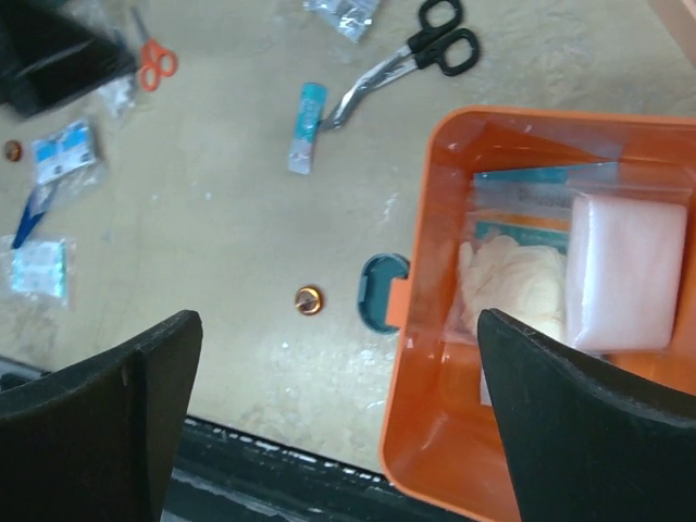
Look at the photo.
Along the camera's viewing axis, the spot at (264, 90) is 17.0 in out.
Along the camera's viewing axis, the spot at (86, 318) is 21.6 in out.
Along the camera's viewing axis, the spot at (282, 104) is 16.8 in out.
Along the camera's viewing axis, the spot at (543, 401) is 4.0 in out.
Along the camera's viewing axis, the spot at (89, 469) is 3.3 in out.
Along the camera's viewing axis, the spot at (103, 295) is 21.1 in out.
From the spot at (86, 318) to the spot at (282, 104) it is 13.6 in.
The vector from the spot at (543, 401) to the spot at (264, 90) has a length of 15.6 in.
